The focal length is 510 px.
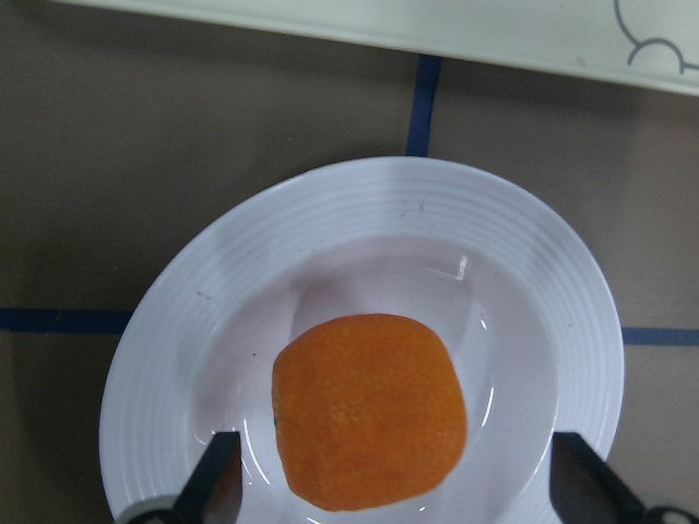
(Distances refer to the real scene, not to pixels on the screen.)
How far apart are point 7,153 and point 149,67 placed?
0.069 metres

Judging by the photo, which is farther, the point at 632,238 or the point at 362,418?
the point at 632,238

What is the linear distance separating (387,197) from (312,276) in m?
0.047

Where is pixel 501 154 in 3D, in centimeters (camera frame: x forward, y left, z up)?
(24.9, -7.3, 5.3)

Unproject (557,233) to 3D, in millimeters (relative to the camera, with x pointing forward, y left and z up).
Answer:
(229, -92, 13)

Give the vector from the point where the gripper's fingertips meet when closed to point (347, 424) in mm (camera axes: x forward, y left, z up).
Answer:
(28, 14, -3)

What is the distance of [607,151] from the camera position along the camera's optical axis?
26.0 centimetres

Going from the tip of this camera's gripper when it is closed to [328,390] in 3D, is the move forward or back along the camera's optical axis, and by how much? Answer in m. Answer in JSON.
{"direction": "forward", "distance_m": 0.033}

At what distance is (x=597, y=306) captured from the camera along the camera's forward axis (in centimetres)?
23.7

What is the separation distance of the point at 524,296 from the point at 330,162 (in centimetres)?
10.9

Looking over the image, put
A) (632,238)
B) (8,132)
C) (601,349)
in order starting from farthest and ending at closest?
(632,238) > (601,349) > (8,132)

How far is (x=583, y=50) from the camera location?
248 mm

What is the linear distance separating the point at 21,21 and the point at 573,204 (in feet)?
0.869

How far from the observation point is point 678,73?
0.853ft

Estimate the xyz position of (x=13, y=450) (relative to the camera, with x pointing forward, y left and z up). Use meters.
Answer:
(0.229, 0.155, -0.086)

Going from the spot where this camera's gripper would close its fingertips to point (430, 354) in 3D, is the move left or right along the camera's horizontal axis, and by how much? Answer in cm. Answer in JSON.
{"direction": "right", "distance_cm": 1.9}

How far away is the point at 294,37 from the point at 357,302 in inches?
4.79

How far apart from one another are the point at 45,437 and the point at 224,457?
0.150 meters

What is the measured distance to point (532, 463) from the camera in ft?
0.882

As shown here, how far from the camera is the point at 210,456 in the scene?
0.131 m

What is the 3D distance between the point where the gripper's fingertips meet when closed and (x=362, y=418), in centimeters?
3.0

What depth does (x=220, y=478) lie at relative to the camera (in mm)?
125

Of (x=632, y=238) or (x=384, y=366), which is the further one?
(x=632, y=238)

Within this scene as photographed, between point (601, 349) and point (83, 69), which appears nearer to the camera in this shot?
point (83, 69)

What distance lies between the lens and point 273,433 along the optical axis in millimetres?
226

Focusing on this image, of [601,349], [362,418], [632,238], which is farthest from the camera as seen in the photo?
[632,238]

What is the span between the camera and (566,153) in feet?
0.839
